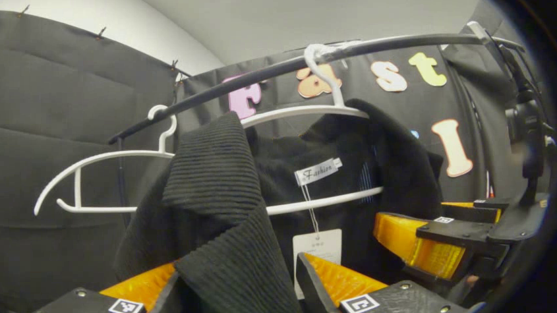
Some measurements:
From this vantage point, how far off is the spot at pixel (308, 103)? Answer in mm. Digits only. 1050
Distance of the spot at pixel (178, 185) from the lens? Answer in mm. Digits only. 103
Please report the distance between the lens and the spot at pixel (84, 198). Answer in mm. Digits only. 537
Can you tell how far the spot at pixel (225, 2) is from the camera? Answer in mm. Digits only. 1659
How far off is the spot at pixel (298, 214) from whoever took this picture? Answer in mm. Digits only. 202
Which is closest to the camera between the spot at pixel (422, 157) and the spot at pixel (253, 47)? spot at pixel (422, 157)
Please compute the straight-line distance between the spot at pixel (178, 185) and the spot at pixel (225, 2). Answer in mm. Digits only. 2501
